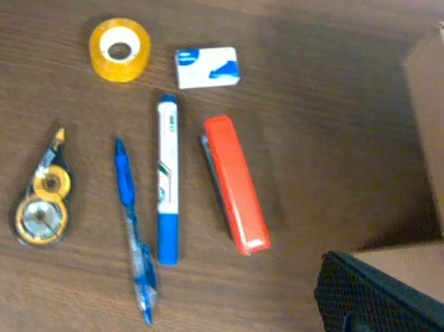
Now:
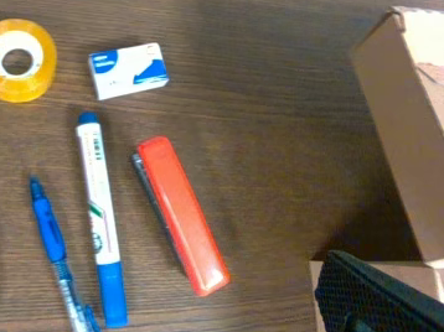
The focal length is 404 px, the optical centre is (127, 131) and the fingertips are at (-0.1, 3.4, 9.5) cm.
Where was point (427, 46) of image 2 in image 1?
out of view
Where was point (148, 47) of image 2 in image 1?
[225, 50]
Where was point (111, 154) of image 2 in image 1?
[183, 131]
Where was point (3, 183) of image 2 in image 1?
[95, 140]
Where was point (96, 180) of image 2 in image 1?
[167, 147]
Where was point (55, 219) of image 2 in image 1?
[130, 174]
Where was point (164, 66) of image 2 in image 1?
[237, 67]
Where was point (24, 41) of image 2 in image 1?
[127, 36]
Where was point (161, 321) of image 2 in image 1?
[206, 273]
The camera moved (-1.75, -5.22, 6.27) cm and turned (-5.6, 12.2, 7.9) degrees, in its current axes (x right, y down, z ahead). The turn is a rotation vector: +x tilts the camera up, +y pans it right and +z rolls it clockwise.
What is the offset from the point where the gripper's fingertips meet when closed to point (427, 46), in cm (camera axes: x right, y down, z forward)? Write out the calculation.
In image 1: out of view, so can't triangulate
Depth by eye: about 25.1 cm
Right of the camera: about 18.9 cm
Down from the camera: about -5.4 cm
Offset = (right, down, depth) - fingertips = (18.9, -5.4, 25.1) - (-0.1, 3.4, 9.5) = (19.0, -8.8, 15.6) cm
Would closing now pinch that exact spot? no
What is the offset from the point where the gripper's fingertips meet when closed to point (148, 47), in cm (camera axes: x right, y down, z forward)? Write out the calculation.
In image 1: (225, 50)
Lens distortion: small
Without the rotation = (225, 50) rotated by (5.6, -12.2, -7.9) degrees = (124, 4)
Shift in y = 4 - 47 = -43 px
Pixels from centre = 4 - 131 = -127 px
Depth = (focal length * move down - pixels from centre * move ahead) / shift = (404 * (-5.22) - (-127) * 6.27) / (-43) = (-2108.88 - (-796.29)) / (-43) = -1312.59 / (-43) = 30.5 cm
Right of the camera = (x - centre x) * depth / focal length = (148 - 127) * 30.5 / 404 = 1.6 cm
Down from the camera = (y - centre y) * depth / focal length = (47 - 131) * 30.5 / 404 = -6.3 cm
Offset = (right, down, depth) - fingertips = (1.6, -6.3, 30.5) - (-0.1, 3.4, 9.5) = (1.7, -9.7, 21.0) cm
Would closing now pinch that exact spot? no
